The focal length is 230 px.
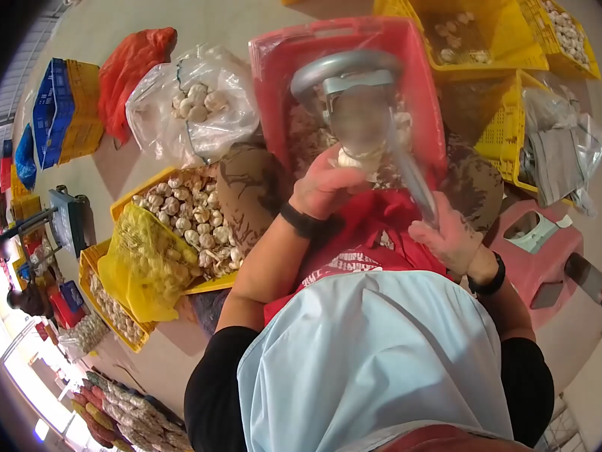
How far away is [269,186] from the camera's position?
0.35 meters

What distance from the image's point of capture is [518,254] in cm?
43.9

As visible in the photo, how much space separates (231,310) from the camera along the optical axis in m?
0.31

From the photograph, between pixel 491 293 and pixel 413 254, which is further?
pixel 413 254

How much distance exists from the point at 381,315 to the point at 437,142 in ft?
1.50

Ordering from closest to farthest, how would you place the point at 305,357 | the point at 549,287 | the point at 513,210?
the point at 305,357, the point at 549,287, the point at 513,210

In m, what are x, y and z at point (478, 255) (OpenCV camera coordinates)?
(0.246, 0.043, 0.251)

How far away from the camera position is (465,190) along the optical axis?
374 mm

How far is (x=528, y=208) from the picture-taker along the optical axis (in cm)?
46.8

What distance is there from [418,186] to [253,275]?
0.25m

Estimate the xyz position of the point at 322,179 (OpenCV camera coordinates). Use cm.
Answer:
(2.6, -5.6, 27.5)

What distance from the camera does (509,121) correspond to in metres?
0.42

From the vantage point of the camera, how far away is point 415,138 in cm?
54.4

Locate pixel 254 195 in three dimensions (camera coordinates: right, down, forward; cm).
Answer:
(-7.0, -4.6, 34.1)

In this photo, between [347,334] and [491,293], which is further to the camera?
[491,293]

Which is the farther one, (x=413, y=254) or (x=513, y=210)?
(x=513, y=210)

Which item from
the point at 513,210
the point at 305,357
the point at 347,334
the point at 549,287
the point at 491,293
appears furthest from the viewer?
the point at 513,210

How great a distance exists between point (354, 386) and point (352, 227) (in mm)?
354

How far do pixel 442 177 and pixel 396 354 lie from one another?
18.38 inches

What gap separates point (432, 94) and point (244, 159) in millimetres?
440

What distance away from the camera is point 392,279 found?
0.812 feet

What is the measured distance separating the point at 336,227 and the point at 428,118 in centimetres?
36.3

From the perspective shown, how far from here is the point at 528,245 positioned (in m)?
0.41
